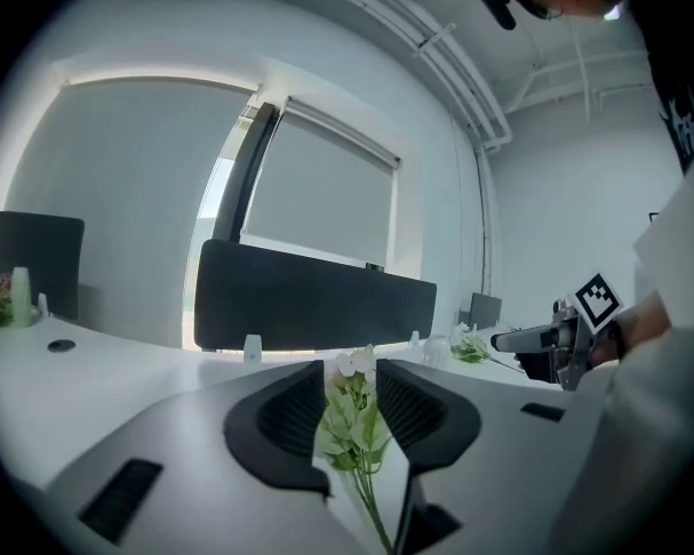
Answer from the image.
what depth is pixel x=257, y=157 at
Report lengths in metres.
It's roughly 0.557 metres from the lens.
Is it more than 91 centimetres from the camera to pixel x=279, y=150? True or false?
false
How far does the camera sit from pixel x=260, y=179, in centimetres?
It's about 56.4 centimetres away.
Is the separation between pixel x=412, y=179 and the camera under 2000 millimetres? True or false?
true
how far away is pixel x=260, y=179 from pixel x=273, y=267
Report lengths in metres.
I'd say 0.434 metres.
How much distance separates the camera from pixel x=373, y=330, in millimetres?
The depth is 512 millimetres.
